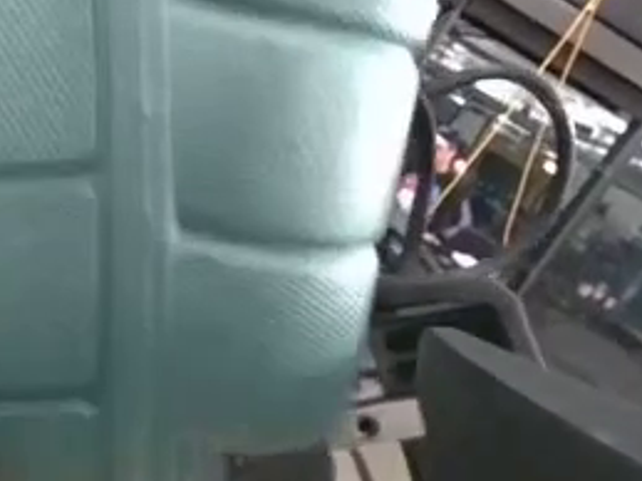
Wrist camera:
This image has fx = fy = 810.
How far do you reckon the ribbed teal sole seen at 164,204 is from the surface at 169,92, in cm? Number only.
1.2

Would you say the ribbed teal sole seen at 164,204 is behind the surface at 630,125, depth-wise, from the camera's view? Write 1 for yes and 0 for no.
0

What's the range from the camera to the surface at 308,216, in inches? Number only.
3.7

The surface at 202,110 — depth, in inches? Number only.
3.4

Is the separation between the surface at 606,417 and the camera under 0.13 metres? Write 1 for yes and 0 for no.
1

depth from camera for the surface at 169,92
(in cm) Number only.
8.5

